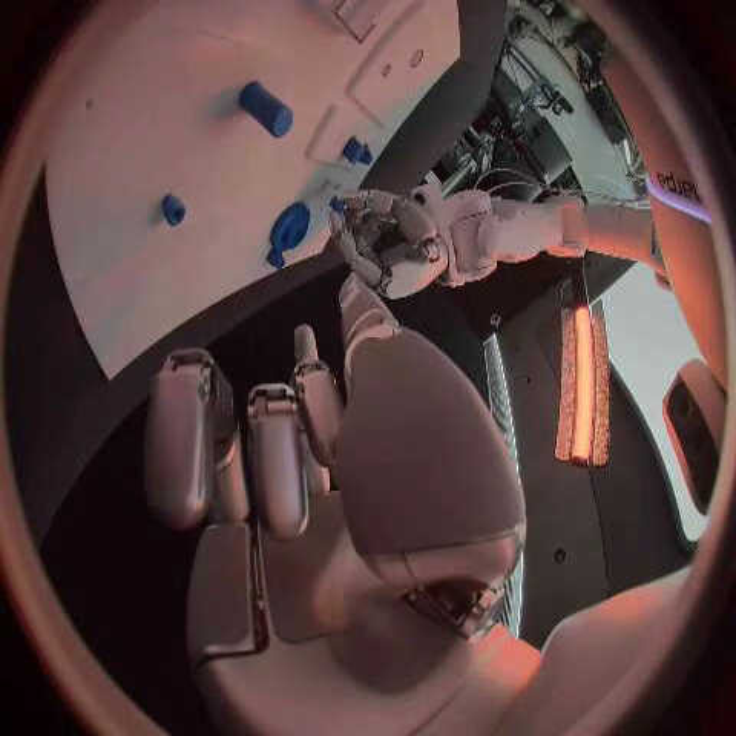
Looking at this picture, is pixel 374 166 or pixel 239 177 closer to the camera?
pixel 239 177

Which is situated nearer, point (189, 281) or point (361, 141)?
point (189, 281)

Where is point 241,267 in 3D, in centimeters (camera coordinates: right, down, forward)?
(-14.7, -9.8, 21.5)

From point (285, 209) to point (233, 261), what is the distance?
0.078 meters

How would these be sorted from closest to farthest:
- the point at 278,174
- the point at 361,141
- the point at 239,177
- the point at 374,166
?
the point at 239,177, the point at 278,174, the point at 361,141, the point at 374,166

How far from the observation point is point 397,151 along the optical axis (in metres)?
0.300

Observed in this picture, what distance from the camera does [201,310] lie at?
0.201 m

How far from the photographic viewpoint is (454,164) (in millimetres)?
1307

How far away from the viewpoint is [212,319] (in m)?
0.242

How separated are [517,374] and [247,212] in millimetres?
2979

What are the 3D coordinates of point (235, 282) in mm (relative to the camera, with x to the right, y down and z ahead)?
(-162, -87, 226)

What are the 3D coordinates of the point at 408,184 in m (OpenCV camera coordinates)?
(0.137, -0.433, 0.511)

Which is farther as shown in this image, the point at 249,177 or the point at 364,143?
the point at 364,143

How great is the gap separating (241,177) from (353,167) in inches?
7.21

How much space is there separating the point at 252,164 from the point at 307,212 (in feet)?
0.383

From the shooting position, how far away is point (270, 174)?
14.8 cm

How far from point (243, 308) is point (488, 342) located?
326.7cm

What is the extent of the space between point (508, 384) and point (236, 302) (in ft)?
9.404

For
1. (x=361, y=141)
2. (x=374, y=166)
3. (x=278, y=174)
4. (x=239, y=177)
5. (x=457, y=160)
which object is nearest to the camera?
(x=239, y=177)

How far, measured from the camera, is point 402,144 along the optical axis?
0.958 ft

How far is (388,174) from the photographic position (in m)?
0.360

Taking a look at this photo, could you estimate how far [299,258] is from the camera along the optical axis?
0.343m

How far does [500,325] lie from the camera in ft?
8.976
